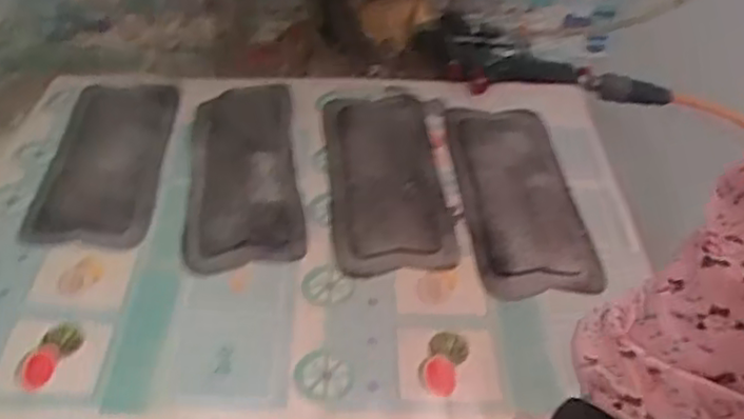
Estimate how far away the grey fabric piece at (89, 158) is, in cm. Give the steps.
Edges: (138, 85), (99, 245)
Real span ≈ 14.3 cm
Span in pixels = sqrt((138 - 99)^2 + (245 - 85)^2) = 165 px
Focal length ≈ 730 px
Distance = focal length * real span / span in pixels = 730 * 14.3 / 165 = 63.3 cm
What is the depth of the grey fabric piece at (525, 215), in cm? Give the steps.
Edges: (478, 110), (527, 297)
Real span ≈ 16.5 cm
Span in pixels = sqrt((527 - 478)^2 + (297 - 110)^2) = 193 px
Distance = focal length * real span / span in pixels = 730 * 16.5 / 193 = 62.4 cm
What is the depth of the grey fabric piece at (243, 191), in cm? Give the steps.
Edges: (243, 87), (243, 264)
Real span ≈ 15.2 cm
Span in pixels = 264 - 87 = 177 px
Distance = focal length * real span / span in pixels = 730 * 15.2 / 177 = 62.7 cm
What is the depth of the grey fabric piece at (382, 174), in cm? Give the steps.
Edges: (380, 98), (396, 269)
Real span ≈ 14.8 cm
Span in pixels = sqrt((396 - 380)^2 + (269 - 98)^2) = 172 px
Distance = focal length * real span / span in pixels = 730 * 14.8 / 172 = 62.8 cm
